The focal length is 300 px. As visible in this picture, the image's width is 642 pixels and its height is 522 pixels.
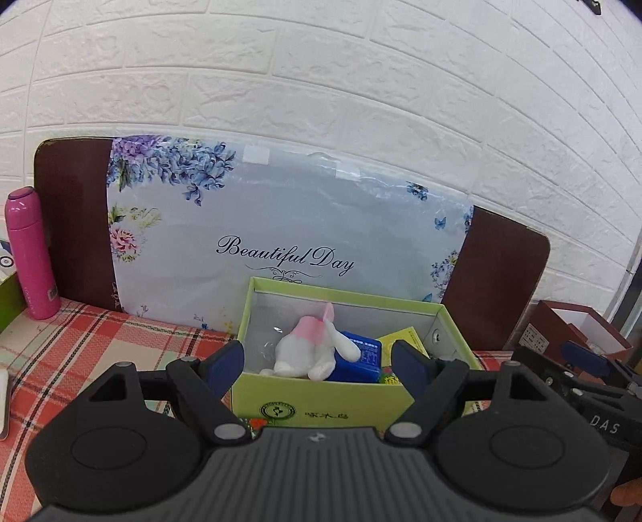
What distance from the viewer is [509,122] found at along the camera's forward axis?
0.331 meters

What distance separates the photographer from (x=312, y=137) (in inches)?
13.07

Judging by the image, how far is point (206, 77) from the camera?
282mm

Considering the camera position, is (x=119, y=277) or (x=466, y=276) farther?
(x=466, y=276)

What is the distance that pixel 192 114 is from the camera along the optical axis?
30.1cm

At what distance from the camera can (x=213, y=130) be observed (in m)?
0.314

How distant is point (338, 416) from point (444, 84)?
419 mm

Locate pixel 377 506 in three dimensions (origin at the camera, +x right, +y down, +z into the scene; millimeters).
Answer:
(10, 40, 39)

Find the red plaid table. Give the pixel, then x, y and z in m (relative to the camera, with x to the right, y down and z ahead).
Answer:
(80, 349), at (-0.312, 0.103, 0.294)

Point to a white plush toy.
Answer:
[309,353]

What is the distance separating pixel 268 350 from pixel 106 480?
36.6 centimetres

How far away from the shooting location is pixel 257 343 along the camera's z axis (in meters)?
0.399

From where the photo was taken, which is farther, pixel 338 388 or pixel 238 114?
pixel 238 114

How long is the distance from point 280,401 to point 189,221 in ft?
0.762

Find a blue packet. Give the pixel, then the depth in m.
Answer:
[357,359], 0.298 m

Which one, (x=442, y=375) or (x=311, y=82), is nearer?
(x=442, y=375)

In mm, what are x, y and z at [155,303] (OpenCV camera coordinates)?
(-235, 46, 388)

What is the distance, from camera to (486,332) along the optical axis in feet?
1.563

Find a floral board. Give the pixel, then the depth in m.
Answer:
(281, 229), 0.355 m

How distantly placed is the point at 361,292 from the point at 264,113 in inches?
10.36

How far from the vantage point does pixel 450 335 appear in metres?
0.378
